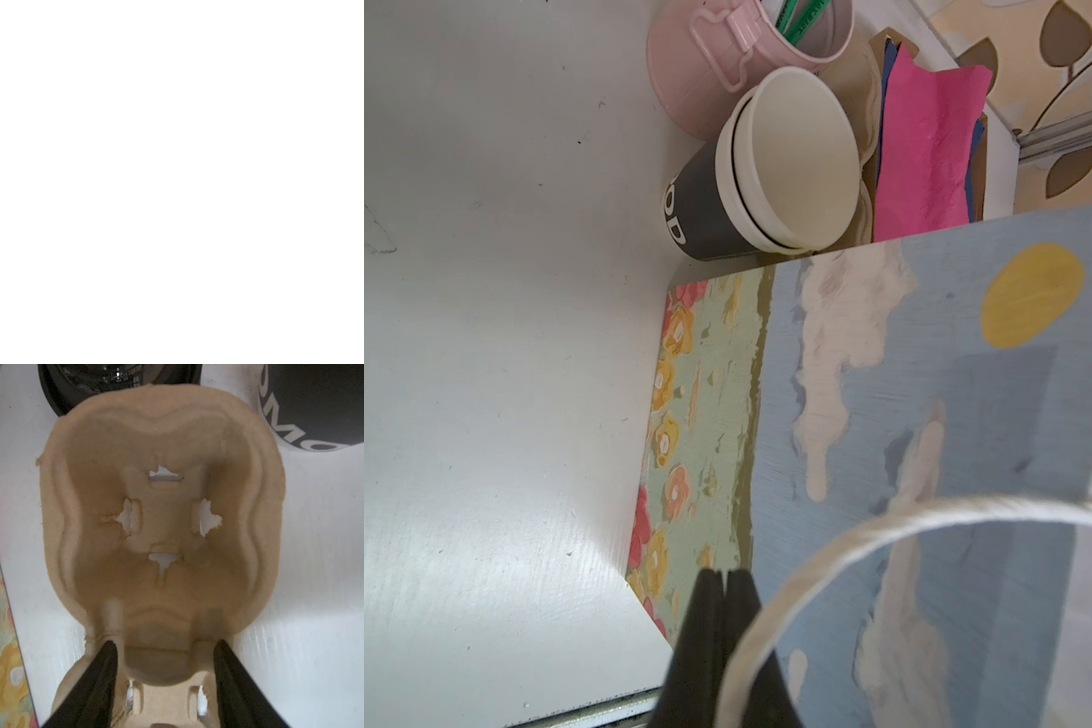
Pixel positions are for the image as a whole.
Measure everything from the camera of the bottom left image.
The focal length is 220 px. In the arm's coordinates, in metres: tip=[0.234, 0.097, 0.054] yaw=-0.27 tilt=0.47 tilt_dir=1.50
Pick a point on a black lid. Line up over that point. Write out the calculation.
Black lid: pixel (116, 367)
Spot straight below the gripper: (168, 614)
Gap right in the picture: about -0.025 m
Gap up in the picture: about 0.128 m
Picture right, in the arm's axes = (cos(yaw), sin(yaw)) = (cos(-0.27), sin(-0.27)) = (0.964, -0.267)
Picture up, in the arm's axes = (-sin(yaw), cos(yaw)) = (0.267, 0.964)
Move = gap right * picture right + gap up * picture up = -0.025 * (0.964, -0.267) + 0.128 * (0.267, 0.964) = (0.010, 0.130) m
Goal = tip + move = (0.234, 0.097) + (0.010, 0.130) = (0.244, 0.227) m
Distance to move = sqrt(0.010^2 + 0.130^2) = 0.130 m
Lined up already (within 0.02 m)? 0.130 >= 0.02, so no
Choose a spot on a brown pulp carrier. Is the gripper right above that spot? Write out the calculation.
Brown pulp carrier: pixel (160, 528)
Spot straight below the gripper: (168, 614)
Gap right in the picture: about -0.004 m
Gap up in the picture: about 0.052 m
Picture right, in the arm's axes = (cos(yaw), sin(yaw)) = (cos(-0.27), sin(-0.27)) = (0.964, -0.267)
Picture up, in the arm's axes = (-sin(yaw), cos(yaw)) = (0.267, 0.964)
Move = gap right * picture right + gap up * picture up = -0.004 * (0.964, -0.267) + 0.052 * (0.267, 0.964) = (0.010, 0.051) m
Goal = tip + move = (0.234, 0.097) + (0.010, 0.051) = (0.244, 0.148) m
Distance to move = sqrt(0.010^2 + 0.051^2) = 0.052 m
Lined up (within 0.02 m)? 0.052 >= 0.02, so no
